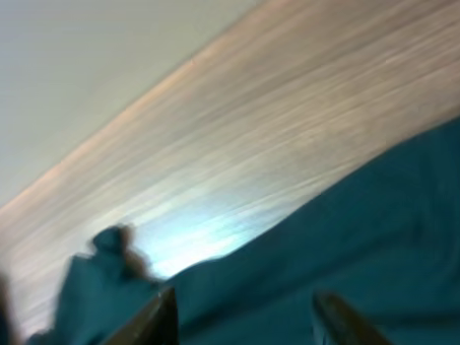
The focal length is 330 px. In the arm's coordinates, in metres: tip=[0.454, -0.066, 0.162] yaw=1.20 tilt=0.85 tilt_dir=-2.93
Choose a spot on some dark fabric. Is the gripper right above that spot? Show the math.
Dark fabric: pixel (437, 237)
Where the gripper would land: (380, 280)
Offset right in the picture ≈ 0.039 m
Offset up in the picture ≈ 0.028 m
Picture right, in the arm's axes = (cos(yaw), sin(yaw)) = (cos(1.20), sin(1.20)) = (0.362, 0.932)
Picture up, in the arm's axes = (-sin(yaw), cos(yaw)) = (-0.932, 0.362)
Move = offset right × picture right + offset up × picture up = 0.039 × (0.362, 0.932) + 0.028 × (-0.932, 0.362) = (-0.012, 0.046) m
Target = tip + move = (0.454, -0.066) + (-0.012, 0.046) = (0.442, -0.020) m
Distance to move = √((-0.012)² + 0.046²) = 0.048 m
Lined up (within 0.02 m)? 0.048 ≥ 0.02, so no
